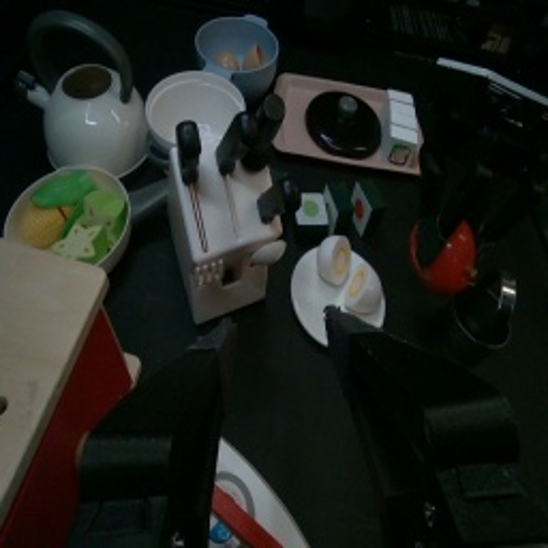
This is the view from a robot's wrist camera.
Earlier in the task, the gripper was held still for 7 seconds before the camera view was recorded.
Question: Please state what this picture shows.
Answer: The picture shows a dark tabletop holding kitchen items and what appears to be toy food, viewed from above between the black fingers of a gripper.

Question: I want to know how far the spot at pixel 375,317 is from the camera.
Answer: 38.1 centimeters

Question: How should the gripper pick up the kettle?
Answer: It should grasp the kettle by its curved handle and keep it upright while lifting.

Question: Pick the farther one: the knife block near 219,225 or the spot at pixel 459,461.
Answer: The knife block near 219,225

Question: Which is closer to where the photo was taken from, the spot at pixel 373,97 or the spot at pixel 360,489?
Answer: The spot at pixel 360,489

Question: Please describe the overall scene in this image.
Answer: A dimly lit, dark surface is covered with kitchenware, including a kettle, several bowls, a pan of colourful food pieces and a white holder with black-handled utensils. A plate with two egg halves and a pinkish tray with a round black lid are also visible. Two black gripper fingers extend into the view from the bottom.

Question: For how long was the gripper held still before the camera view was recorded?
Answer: The gripper was held still for 7 seconds.

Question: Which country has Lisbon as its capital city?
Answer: Portugal

